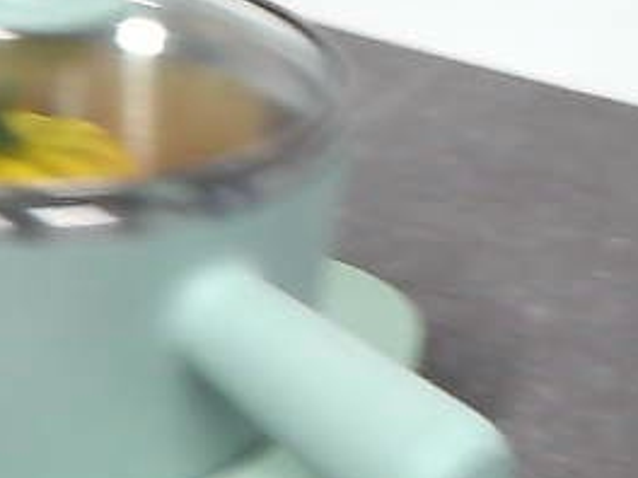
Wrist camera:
* **the spot at column 32, row 150 observed depth (cm):** 33.1
* **the spot at column 315, row 150 depth value (cm):** 27.0
* **estimated depth of the spot at column 138, row 199 (cm):** 23.7
* **range to the spot at column 68, row 276 (cm):** 23.9
* **depth at the spot at column 489, row 141 (cm):** 64.0
* **camera range to the spot at column 627, row 445 (cm):** 39.8
